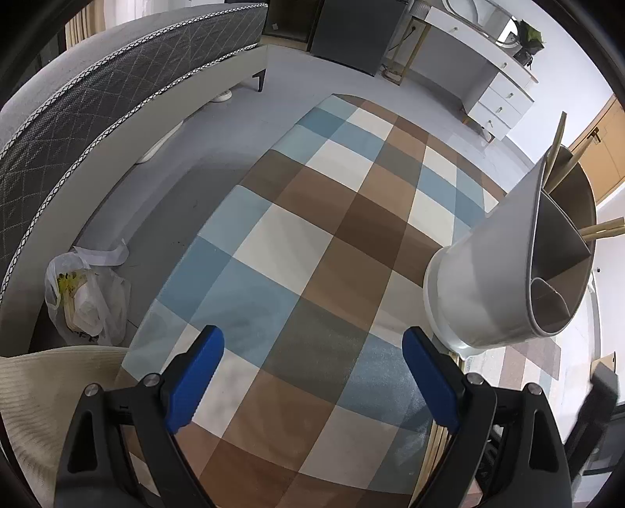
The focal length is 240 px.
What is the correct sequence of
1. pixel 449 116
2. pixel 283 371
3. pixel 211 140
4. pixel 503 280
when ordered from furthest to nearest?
pixel 449 116 > pixel 211 140 > pixel 283 371 > pixel 503 280

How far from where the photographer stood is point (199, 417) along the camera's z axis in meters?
0.132

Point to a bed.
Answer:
(97, 98)

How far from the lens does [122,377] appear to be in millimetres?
127

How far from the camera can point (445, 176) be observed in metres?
0.298

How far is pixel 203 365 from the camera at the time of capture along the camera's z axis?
87 mm

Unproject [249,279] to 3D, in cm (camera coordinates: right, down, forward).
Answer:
(-4.8, 1.0, 18.1)

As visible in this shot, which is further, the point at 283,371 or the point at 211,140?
the point at 211,140

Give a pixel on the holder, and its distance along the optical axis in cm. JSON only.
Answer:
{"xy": [497, 273], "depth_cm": 11.9}

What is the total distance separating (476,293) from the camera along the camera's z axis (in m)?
0.137

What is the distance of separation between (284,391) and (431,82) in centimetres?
224.2

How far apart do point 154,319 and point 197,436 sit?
93mm

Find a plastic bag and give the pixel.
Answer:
(86, 300)

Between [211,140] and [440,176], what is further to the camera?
[211,140]

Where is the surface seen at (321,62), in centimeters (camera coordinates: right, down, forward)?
(6.2, -130.3, 113.2)

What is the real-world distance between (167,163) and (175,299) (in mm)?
659

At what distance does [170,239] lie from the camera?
521mm

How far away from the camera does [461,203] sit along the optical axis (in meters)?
0.281

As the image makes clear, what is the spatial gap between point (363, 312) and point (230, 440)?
5.71 inches

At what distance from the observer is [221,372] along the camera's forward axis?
150mm
